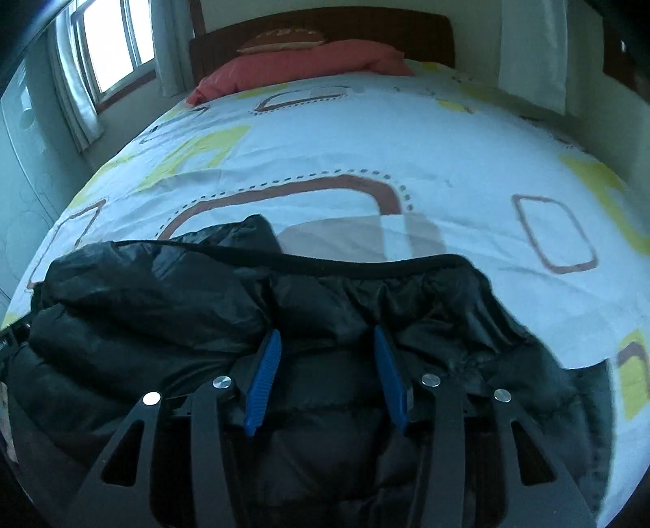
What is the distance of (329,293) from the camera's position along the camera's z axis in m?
0.12

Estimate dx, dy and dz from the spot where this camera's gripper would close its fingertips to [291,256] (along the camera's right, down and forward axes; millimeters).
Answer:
(-21, -45, 2)

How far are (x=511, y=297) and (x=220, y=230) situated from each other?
205 millimetres

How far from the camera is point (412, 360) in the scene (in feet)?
0.28

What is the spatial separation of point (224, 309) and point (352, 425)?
0.278 feet

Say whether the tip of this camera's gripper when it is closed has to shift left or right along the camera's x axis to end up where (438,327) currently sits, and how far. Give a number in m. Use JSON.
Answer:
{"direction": "right", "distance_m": 0.053}

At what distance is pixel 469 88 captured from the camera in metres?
0.56

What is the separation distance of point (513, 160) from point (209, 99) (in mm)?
982

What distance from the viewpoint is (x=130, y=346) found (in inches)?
4.66

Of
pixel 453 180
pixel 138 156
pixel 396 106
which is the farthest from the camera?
pixel 138 156

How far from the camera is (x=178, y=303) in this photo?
118mm

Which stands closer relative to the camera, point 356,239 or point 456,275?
point 456,275

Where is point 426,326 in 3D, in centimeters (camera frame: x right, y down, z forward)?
(4.8, 2.6, 11.4)

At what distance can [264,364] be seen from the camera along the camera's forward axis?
0.288ft

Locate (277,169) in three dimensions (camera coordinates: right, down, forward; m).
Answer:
(-0.056, -0.110, 0.247)

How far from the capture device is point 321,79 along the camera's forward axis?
0.60 m

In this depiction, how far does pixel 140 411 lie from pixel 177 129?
72.3 cm

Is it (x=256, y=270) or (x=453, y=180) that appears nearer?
(x=256, y=270)

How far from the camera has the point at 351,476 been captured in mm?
81

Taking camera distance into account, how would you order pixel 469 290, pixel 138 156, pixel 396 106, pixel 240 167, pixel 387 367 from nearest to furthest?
pixel 387 367, pixel 469 290, pixel 240 167, pixel 396 106, pixel 138 156

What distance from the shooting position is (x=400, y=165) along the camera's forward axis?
23.0 centimetres

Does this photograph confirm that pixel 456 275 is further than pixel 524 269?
No

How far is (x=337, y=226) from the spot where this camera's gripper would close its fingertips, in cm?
9.1

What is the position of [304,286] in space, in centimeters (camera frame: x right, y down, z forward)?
(-1.3, 0.7, 12.4)

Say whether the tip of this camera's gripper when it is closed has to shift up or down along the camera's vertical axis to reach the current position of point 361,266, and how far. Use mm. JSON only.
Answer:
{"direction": "up", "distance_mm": 40}

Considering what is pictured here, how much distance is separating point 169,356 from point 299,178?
19.2 cm

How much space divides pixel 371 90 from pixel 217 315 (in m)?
0.59
